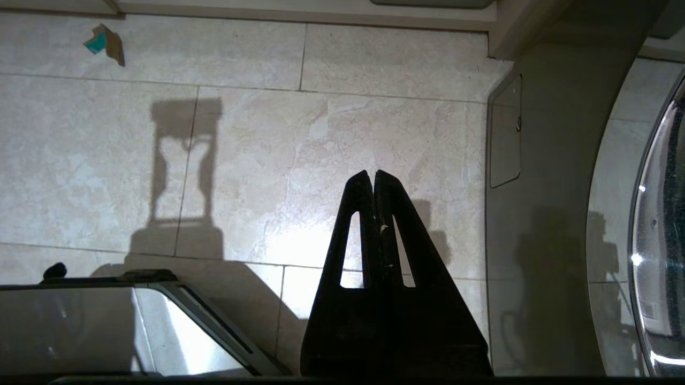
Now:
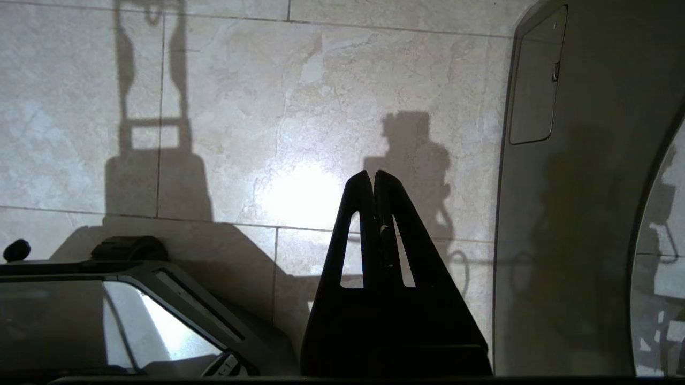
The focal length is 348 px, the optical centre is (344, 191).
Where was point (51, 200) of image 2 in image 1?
[81, 239]
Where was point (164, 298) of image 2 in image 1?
[186, 305]
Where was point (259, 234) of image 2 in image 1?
[267, 272]
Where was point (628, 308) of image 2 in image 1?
[590, 304]
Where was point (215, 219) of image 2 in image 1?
[227, 258]
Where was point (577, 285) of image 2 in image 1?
[552, 297]
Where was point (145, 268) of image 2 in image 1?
[170, 282]
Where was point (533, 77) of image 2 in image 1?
[503, 131]
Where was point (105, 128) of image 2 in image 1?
[138, 176]
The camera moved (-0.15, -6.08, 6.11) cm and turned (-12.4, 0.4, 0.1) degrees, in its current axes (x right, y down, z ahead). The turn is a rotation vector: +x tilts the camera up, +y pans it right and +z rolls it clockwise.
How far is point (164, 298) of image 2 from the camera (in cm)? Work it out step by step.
Match in image 1: (186, 305)
Lens distortion: small
Without the rotation = (186, 305) rotated by (12.4, -0.4, -0.1) degrees = (190, 226)
Disparity in y = 226 - 298 = -72 px
Pixels from centre = 226 - 191 = 35 px
Depth = (focal length × move down - pixels from centre × move ahead) / disparity = (348 × (-6.08) - 35 × 6.11) / (-72) = (-2115.84 - 213.85) / (-72) = -2329.69 / (-72) = 32.4 cm
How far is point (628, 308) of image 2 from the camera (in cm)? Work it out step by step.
Match in image 1: (590, 304)
Lens distortion: small
Without the rotation = (590, 304) rotated by (12.4, -0.4, -0.1) degrees = (576, 224)
Disparity in y = 224 - 308 = -84 px
Pixels from centre = 224 - 191 = 33 px
Depth = (focal length × move down - pixels from centre × move ahead) / disparity = (348 × (-6.08) - 33 × 6.11) / (-84) = (-2115.84 - 201.63) / (-84) = -2317.47 / (-84) = 27.6 cm
